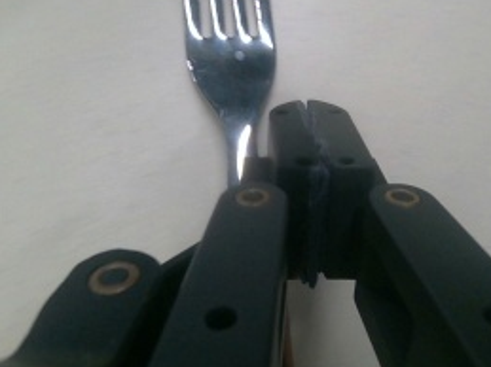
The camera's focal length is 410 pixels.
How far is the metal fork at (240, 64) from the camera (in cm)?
11.6
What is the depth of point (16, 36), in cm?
10.9
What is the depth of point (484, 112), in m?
0.124
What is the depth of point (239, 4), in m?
0.118
